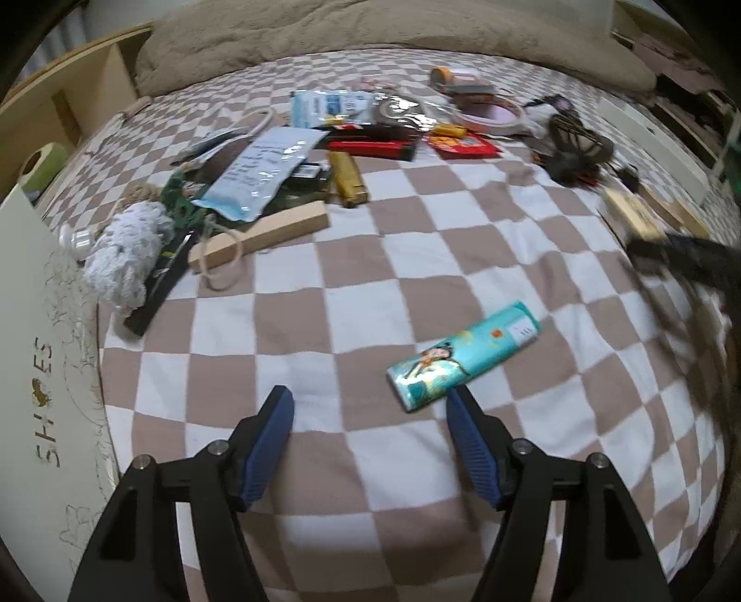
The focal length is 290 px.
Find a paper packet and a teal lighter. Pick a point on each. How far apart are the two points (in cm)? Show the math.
Paper packet: at (262, 172), depth ≈ 17.5 cm
Teal lighter: at (466, 355), depth ≈ 12.3 cm
Gap across the image ≈ 17.1 cm
Depth gap = 17.5 − 12.3 = 5.2 cm
Total distance = √(gap across the image² + depth gap²) = √(17.1² + 5.2²) = 17.9 cm
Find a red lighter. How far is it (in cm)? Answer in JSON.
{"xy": [371, 147], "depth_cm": 21.8}
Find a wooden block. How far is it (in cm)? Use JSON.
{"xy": [260, 237], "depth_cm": 16.6}
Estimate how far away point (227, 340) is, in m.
0.138
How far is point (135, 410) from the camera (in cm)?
11.2
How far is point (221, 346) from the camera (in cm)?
13.5
